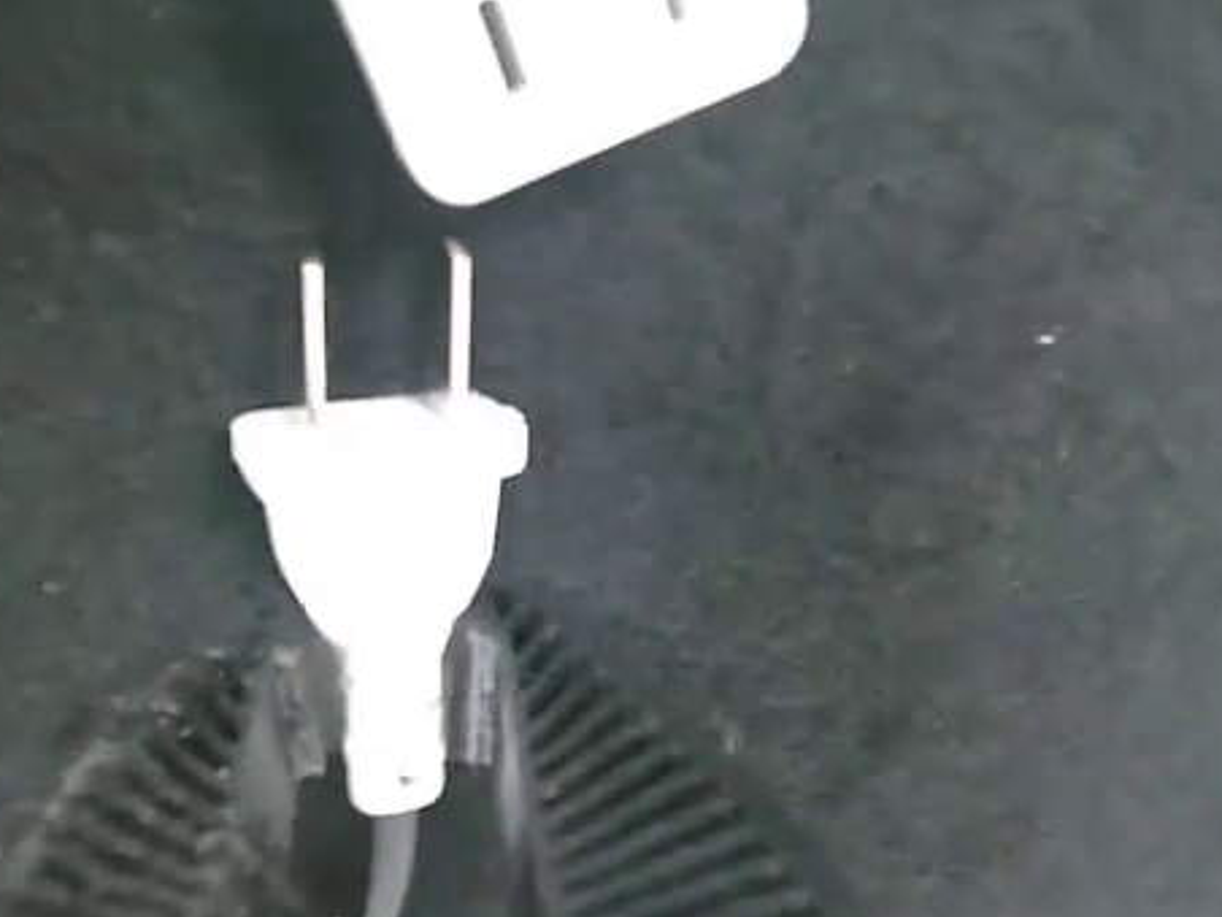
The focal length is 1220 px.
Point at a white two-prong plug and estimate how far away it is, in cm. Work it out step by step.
Location: (377, 488)
Edges: (277, 563), (499, 488)
Size in pixels = √((499 − 277)² + (563 − 488)²) = 234 px
Physical size ≈ 2.2 cm
Distance = focal length × physical size / size in pixels = 1220 × 2.2 / 234 = 11.5 cm
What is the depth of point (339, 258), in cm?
10.9
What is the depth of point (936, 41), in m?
0.107
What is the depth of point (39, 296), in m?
0.107
